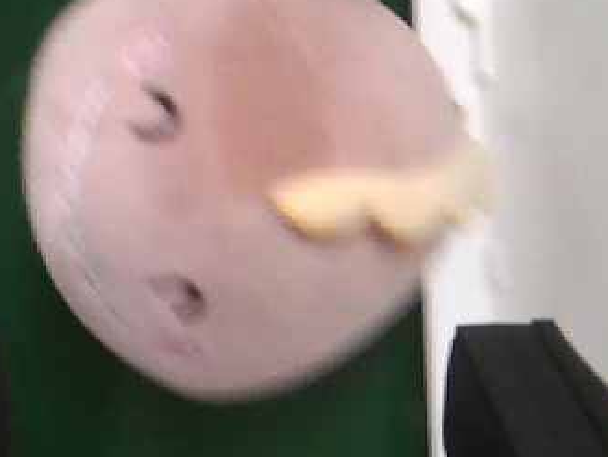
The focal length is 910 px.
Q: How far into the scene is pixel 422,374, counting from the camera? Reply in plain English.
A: Its depth is about 0.245 m.
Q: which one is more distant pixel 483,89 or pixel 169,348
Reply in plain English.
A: Pixel 483,89 is deeper.
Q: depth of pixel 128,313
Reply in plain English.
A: Roughly 0.156 m from the viewpoint.
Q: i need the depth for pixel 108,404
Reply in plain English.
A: The camera is 0.215 m from pixel 108,404.
